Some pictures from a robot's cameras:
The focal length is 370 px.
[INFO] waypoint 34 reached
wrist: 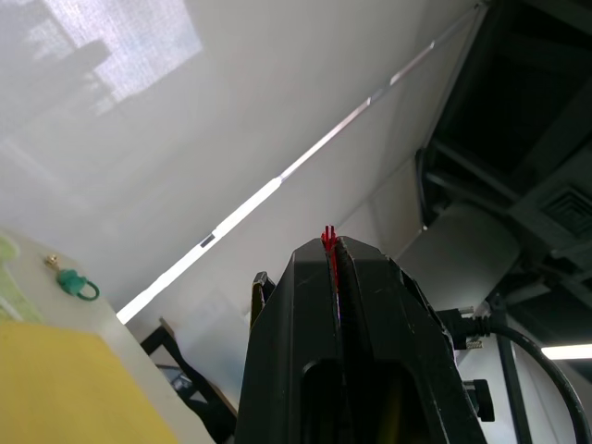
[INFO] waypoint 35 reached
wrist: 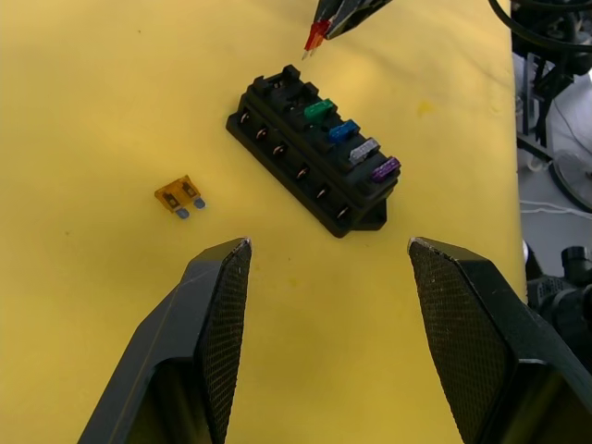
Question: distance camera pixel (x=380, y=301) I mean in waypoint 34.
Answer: approx. 6.6cm

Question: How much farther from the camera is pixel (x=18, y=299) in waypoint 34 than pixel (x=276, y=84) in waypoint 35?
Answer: 25.5cm

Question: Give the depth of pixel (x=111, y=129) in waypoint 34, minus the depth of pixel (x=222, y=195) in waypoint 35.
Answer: 61.3cm

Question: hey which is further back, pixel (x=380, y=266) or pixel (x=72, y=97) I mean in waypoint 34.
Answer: pixel (x=72, y=97)

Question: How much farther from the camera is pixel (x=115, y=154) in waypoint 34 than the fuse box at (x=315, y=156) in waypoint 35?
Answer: 66.1cm

